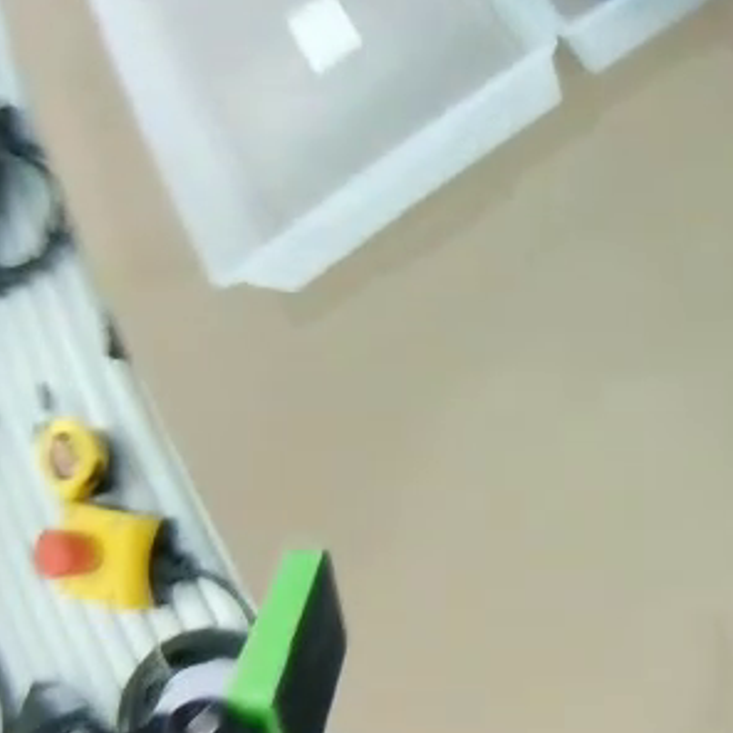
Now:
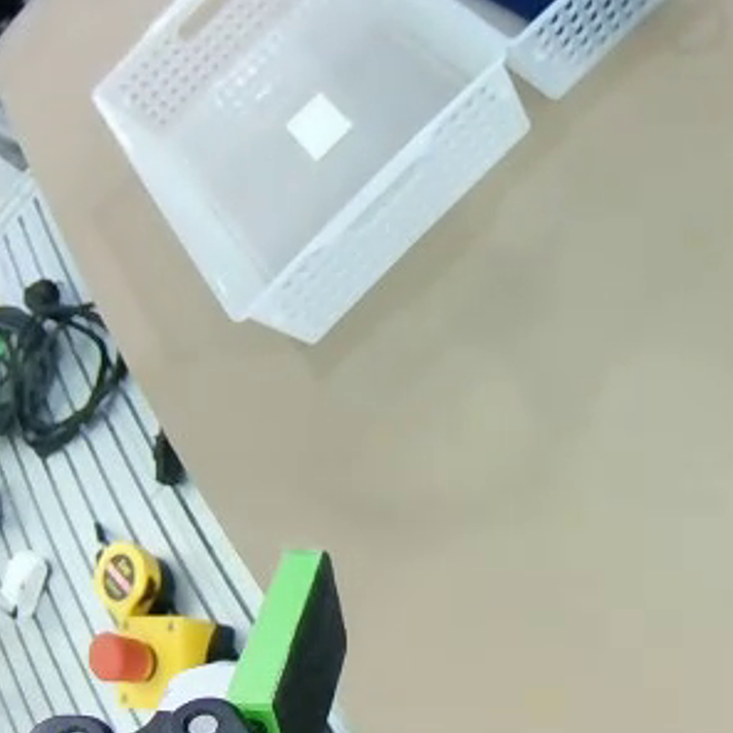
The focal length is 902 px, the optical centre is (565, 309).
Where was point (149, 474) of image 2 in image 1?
[98, 346]
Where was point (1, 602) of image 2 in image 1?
out of view
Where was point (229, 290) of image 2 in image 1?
[215, 246]
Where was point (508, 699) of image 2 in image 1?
[458, 697]
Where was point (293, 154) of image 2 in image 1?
[292, 57]
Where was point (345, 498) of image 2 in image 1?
[316, 467]
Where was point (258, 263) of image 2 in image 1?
[244, 185]
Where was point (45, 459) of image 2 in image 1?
out of view
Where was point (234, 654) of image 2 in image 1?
[175, 546]
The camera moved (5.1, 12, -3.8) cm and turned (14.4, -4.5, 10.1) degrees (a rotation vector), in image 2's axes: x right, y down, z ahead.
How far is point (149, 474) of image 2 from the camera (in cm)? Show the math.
In image 1: (98, 346)
Lens distortion: too large to triangulate
Depth ~ 72.1 cm
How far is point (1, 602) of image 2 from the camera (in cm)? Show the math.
In image 1: out of view, so can't triangulate
Depth ~ 66.9 cm
